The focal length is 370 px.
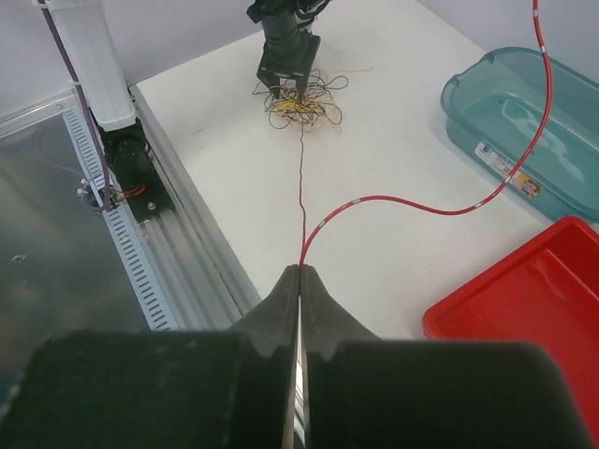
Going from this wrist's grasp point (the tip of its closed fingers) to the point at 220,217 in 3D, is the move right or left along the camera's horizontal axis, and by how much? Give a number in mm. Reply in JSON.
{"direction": "left", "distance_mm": 139}

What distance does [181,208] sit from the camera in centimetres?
65.1

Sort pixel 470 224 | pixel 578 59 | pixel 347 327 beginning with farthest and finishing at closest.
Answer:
1. pixel 578 59
2. pixel 470 224
3. pixel 347 327

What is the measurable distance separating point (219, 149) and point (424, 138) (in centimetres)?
39.7

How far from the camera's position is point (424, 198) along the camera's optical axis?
2.108 feet

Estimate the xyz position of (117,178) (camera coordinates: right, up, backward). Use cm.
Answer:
(-31.9, 8.9, -63.1)

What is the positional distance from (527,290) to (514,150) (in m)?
0.282

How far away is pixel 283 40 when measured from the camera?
0.596 meters

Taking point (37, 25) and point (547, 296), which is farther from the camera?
point (37, 25)

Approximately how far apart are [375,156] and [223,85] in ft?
1.210

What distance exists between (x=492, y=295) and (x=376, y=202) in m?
0.235

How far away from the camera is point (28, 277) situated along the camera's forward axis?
1.969 ft

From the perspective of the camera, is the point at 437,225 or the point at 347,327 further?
the point at 437,225

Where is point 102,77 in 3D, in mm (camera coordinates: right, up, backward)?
(-264, 203, -482)

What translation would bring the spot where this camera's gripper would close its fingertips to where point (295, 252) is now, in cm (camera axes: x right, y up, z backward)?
(-0.8, -2.0, -45.5)

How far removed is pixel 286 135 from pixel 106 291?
0.426 m

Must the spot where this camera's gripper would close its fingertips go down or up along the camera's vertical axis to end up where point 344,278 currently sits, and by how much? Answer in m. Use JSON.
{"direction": "down", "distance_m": 0.060}

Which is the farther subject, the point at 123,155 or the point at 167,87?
the point at 167,87

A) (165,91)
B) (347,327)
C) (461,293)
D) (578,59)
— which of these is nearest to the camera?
(347,327)

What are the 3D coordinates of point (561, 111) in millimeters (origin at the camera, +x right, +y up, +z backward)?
(504, 228, -700)

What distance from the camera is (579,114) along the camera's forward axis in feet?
2.225

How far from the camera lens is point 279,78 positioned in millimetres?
679

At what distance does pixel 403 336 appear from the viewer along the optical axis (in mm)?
536

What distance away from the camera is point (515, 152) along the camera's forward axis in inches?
26.95

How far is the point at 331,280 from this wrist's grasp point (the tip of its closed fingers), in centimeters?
43.8

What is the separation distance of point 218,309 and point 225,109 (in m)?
0.418

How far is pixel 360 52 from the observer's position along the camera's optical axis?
823 millimetres
